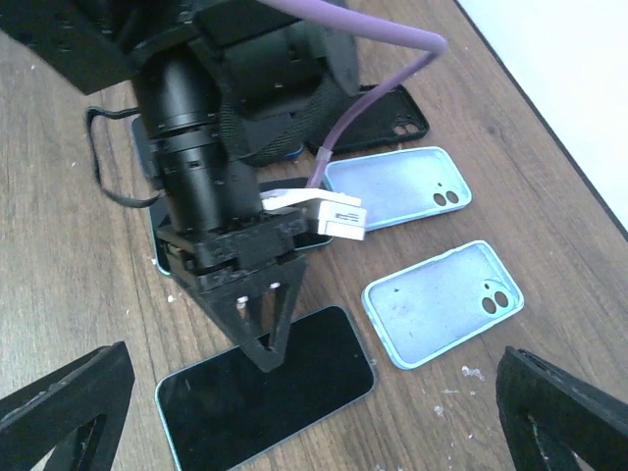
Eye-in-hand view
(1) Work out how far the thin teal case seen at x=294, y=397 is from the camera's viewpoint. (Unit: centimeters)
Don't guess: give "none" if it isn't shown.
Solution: roughly 27.3 cm
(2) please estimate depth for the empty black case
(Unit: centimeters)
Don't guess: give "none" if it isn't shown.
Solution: roughly 42.8 cm
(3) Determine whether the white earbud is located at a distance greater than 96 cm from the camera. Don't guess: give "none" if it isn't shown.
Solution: none
